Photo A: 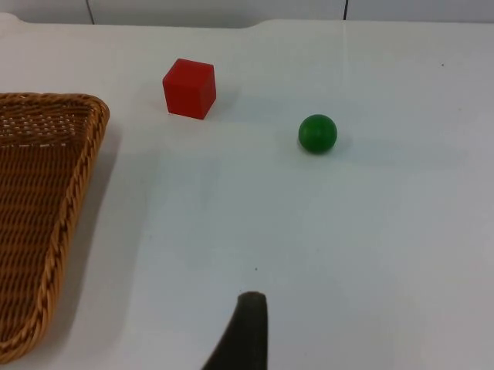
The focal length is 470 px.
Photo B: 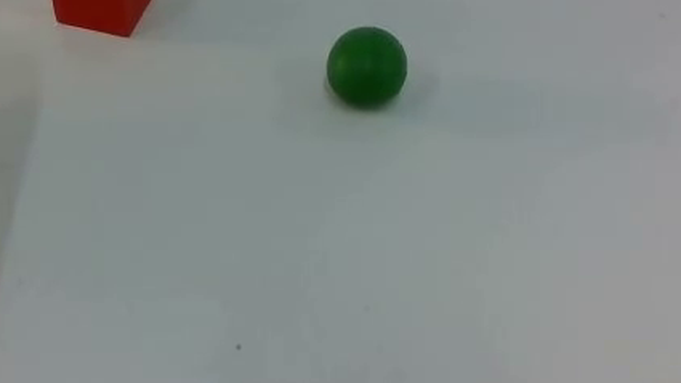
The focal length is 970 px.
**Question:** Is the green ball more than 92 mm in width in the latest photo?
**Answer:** No.

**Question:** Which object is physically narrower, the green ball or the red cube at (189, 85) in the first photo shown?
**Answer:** The green ball.

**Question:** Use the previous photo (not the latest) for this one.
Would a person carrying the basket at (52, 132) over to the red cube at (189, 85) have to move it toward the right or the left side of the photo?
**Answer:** Right.

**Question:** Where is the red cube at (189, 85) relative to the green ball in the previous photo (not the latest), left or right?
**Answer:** Left.

